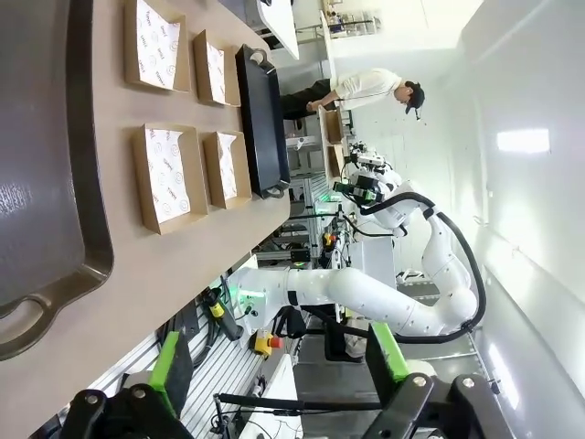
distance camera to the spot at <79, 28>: 26.1 centimetres.
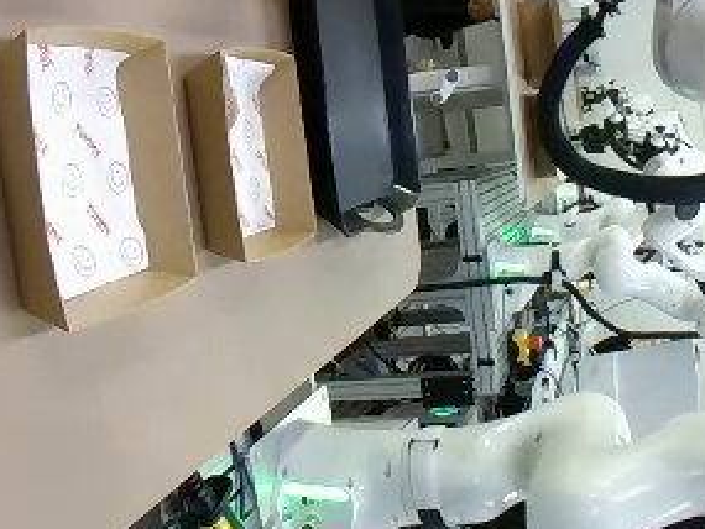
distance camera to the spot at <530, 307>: 273.9 centimetres.
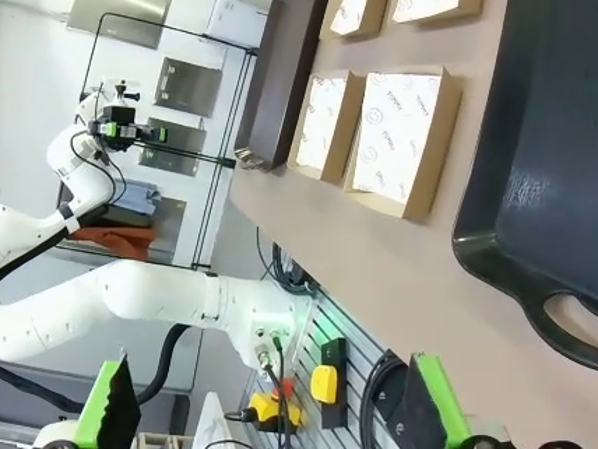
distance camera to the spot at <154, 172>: 429.0 centimetres.
